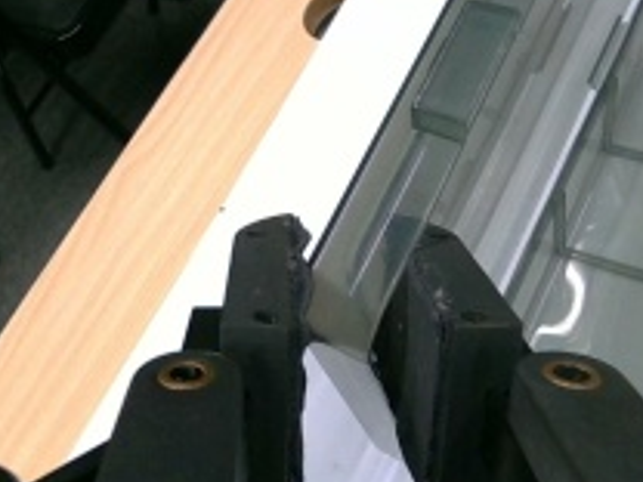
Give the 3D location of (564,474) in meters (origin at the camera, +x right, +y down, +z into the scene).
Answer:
(0.022, 0.021, 0.061)

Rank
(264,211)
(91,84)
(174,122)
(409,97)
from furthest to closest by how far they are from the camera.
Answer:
1. (91,84)
2. (174,122)
3. (264,211)
4. (409,97)

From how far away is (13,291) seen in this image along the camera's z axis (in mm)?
1226

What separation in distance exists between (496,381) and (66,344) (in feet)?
0.978

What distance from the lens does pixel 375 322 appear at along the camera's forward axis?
0.104 metres

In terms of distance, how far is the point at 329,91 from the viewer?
333 millimetres

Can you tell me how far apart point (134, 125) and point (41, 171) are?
0.217 metres

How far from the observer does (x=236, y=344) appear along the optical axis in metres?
0.081

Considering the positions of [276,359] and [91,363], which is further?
[91,363]

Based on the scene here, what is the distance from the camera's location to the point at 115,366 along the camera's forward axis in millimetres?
321

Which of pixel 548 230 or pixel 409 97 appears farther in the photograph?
pixel 548 230

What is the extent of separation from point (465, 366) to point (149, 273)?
0.923 ft

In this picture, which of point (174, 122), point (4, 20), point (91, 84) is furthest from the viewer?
point (91, 84)

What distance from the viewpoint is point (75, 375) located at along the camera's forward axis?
0.326 meters

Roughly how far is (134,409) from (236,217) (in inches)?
9.81

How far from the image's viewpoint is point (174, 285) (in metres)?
0.307

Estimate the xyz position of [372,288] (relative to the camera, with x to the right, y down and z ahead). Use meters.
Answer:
(0.008, 0.008, 0.107)

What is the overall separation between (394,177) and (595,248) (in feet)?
0.540

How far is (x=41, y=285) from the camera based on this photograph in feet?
1.182

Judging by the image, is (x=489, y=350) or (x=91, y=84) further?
(x=91, y=84)

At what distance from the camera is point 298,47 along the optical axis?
388 mm

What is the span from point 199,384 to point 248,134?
0.306 meters

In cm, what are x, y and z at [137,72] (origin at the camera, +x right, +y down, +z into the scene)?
(-39.3, -35.7, 143.3)
